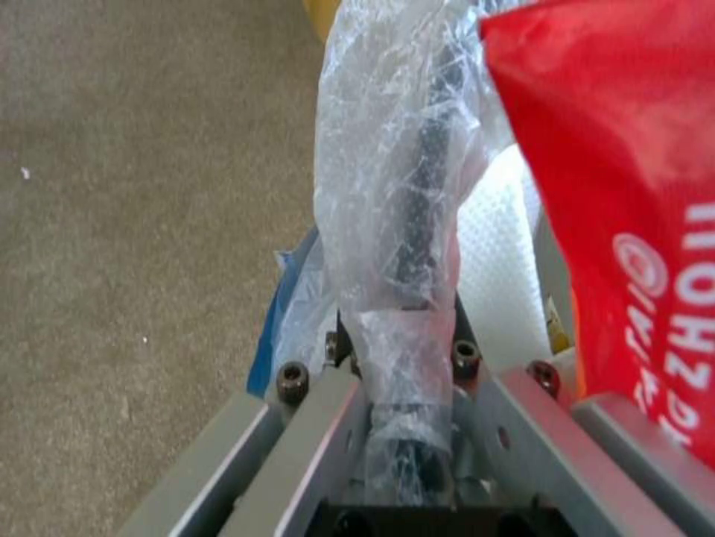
| camera depth of point (x=27, y=228) (mm) | 431 |
| point (x=237, y=335) depth value (mm) | 424 |
| real distance point (x=310, y=100) to point (x=237, y=335) (mm) | 332 |
| point (x=211, y=228) depth from viewpoint (mm) | 477 |
| camera range to point (x=281, y=221) (mm) | 502 |
| point (x=310, y=100) camera depth (mm) | 611 |
